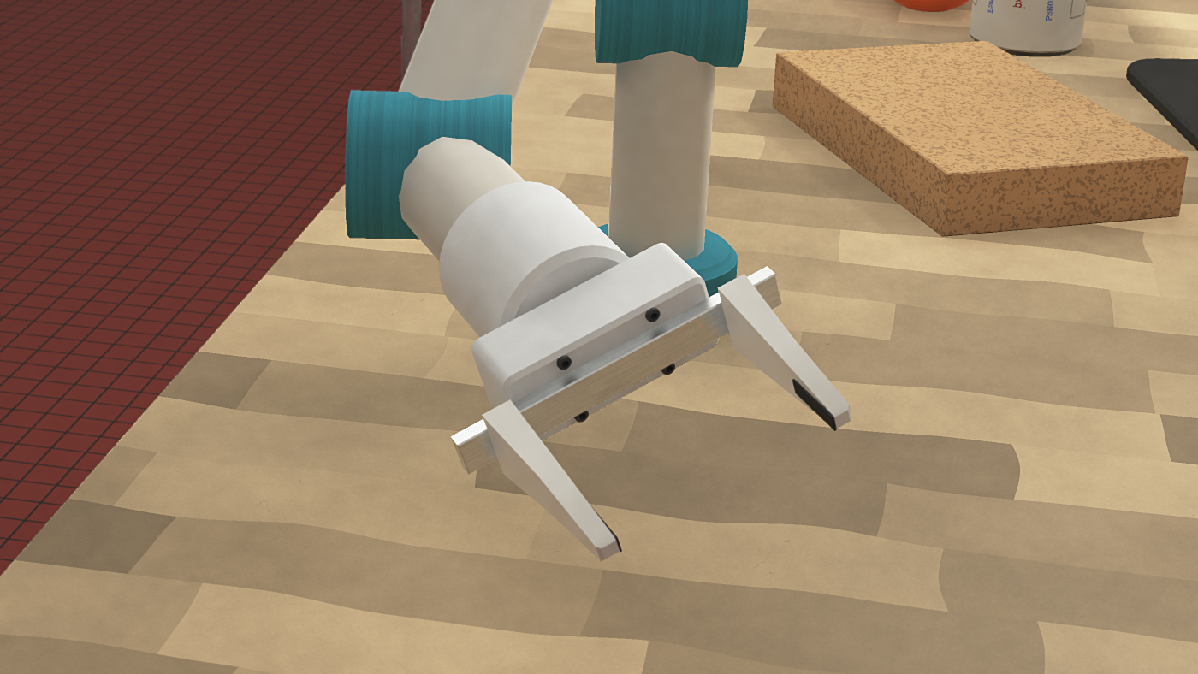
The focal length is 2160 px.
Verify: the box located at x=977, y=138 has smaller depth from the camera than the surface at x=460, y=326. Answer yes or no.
no
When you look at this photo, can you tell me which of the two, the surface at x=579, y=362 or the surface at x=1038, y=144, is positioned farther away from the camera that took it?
the surface at x=1038, y=144
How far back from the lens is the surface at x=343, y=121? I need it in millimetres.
3343 mm
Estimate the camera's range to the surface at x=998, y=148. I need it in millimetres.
1126 mm
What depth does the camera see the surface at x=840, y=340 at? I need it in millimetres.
972 mm
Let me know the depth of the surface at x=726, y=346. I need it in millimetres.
960 mm
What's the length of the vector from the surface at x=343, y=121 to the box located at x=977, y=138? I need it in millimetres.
2293 mm
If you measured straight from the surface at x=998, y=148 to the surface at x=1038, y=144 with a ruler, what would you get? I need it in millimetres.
24 mm
